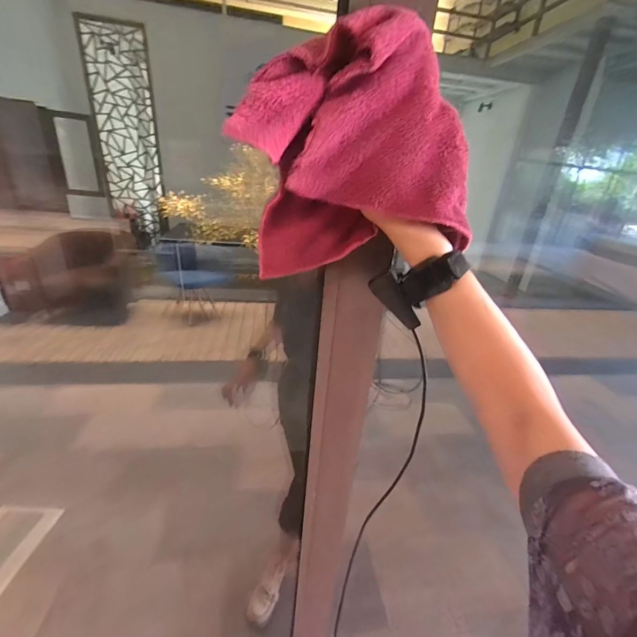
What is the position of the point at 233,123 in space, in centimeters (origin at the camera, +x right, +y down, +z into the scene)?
(-6.6, -15.4, 26.0)

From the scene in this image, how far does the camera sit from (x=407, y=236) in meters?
0.314

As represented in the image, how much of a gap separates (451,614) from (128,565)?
1276 mm

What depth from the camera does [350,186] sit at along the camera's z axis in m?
0.309

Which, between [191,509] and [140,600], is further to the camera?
[191,509]

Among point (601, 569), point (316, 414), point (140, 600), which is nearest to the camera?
point (601, 569)

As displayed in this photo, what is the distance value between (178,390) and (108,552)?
1211 millimetres

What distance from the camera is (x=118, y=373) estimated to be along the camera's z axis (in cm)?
245.2

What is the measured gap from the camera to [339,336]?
1.410 ft

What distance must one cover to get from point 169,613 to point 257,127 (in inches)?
64.91

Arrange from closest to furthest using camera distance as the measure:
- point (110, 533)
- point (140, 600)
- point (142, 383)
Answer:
point (140, 600)
point (110, 533)
point (142, 383)

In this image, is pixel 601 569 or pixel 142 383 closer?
pixel 601 569

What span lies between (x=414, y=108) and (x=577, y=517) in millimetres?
342

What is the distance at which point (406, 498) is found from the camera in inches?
56.83

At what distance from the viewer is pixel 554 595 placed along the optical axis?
215 millimetres

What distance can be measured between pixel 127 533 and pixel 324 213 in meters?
1.694

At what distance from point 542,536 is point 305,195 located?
336 millimetres

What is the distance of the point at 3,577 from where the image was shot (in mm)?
1036

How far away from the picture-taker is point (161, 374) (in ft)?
8.089

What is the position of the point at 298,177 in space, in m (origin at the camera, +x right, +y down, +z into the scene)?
(-0.018, -0.131, 0.302)

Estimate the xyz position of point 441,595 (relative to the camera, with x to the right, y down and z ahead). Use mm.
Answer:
(477, 1064, 1234)

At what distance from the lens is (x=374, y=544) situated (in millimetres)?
1378

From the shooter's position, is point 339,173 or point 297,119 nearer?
point 297,119
